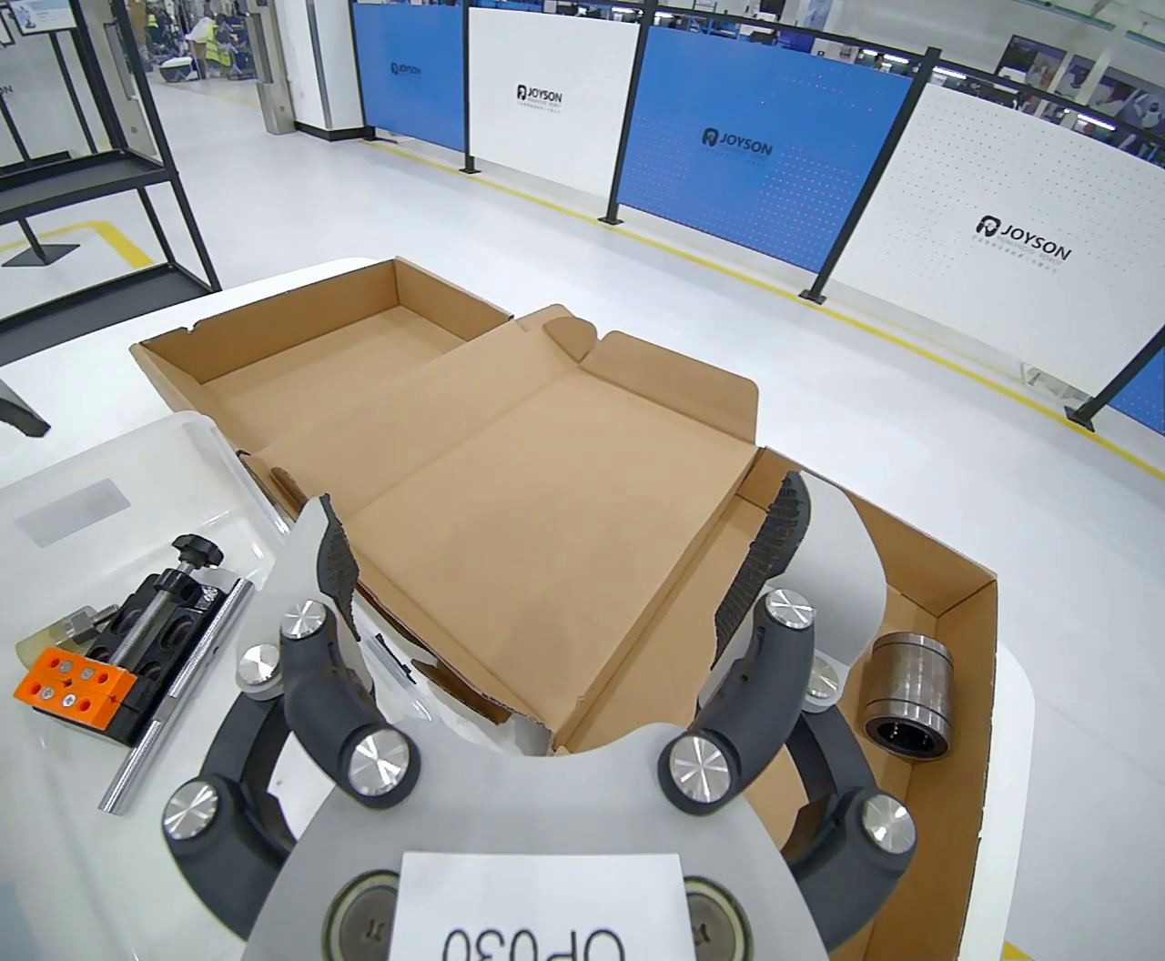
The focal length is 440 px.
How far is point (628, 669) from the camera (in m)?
0.313
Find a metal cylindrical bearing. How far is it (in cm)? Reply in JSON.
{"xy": [910, 697], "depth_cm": 27.1}
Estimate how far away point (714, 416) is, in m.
0.406
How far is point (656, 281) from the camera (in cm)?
232.4
